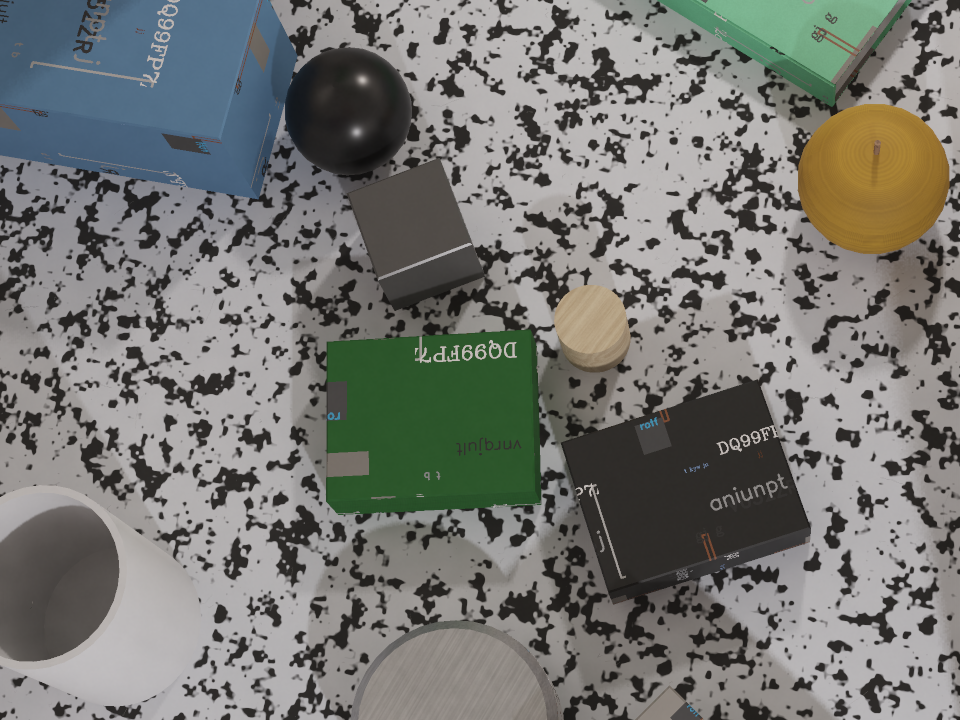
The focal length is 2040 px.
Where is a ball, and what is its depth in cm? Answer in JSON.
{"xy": [348, 111], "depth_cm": 88.2}
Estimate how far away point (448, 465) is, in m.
0.857
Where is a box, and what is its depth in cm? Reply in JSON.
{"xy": [433, 423], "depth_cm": 86.4}
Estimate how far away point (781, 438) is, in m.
0.869
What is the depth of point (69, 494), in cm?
79.1
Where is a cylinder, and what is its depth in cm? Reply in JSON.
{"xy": [592, 328], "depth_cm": 86.5}
